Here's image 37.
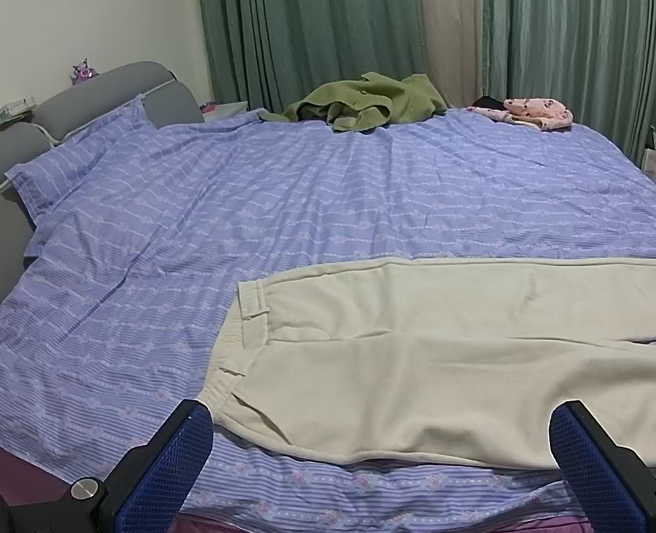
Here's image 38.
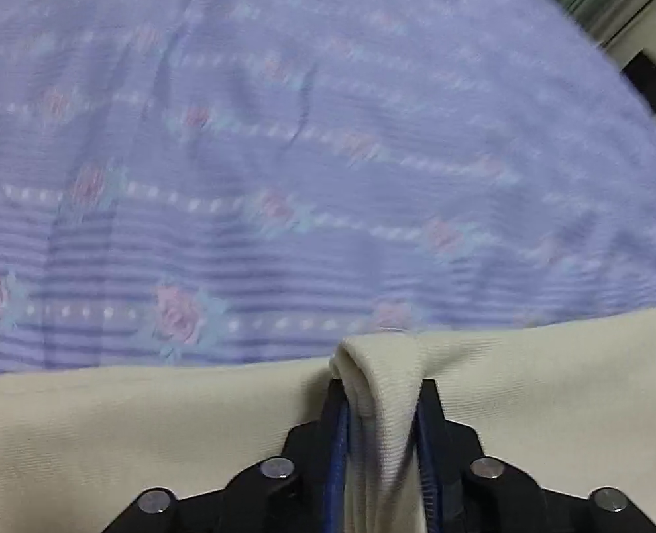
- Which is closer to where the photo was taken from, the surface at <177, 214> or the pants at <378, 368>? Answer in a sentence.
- Of the pants at <378, 368> and the surface at <177, 214>, the one nearer the lens is the pants at <378, 368>.
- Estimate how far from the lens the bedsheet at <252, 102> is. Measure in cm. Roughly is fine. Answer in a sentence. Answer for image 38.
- Seen from the camera, the bedsheet at <252, 102> lies at a depth of 20 cm.
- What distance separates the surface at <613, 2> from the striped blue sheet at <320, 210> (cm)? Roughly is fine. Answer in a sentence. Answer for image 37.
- The striped blue sheet at <320, 210> lies at a distance from the surface at <613, 2> of about 232 cm.
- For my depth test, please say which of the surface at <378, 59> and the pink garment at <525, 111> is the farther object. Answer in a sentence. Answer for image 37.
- Of the surface at <378, 59> and the pink garment at <525, 111>, the more remote from the camera is the surface at <378, 59>.
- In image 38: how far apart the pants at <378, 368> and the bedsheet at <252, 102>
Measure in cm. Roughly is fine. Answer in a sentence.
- Between the pants at <378, 368> and the bedsheet at <252, 102>, the distance is 16 cm.
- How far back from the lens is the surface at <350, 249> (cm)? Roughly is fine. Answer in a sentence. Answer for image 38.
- The scene depth at the surface at <350, 249> is 18 cm.
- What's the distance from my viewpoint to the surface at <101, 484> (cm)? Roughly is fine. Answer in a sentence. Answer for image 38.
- By my estimate, the surface at <101, 484> is 9 cm from the camera.
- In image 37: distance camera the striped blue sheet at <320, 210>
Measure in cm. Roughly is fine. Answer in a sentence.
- The distance from the camera to the striped blue sheet at <320, 210> is 94 cm.
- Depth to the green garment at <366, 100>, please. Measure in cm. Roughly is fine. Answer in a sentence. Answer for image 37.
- The distance between the lens and the green garment at <366, 100> is 149 cm.
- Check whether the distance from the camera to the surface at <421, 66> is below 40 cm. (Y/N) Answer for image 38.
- Y
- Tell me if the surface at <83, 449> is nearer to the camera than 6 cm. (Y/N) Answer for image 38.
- N
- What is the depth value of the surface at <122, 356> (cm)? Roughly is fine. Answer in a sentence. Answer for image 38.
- The photo places the surface at <122, 356> at a depth of 13 cm.
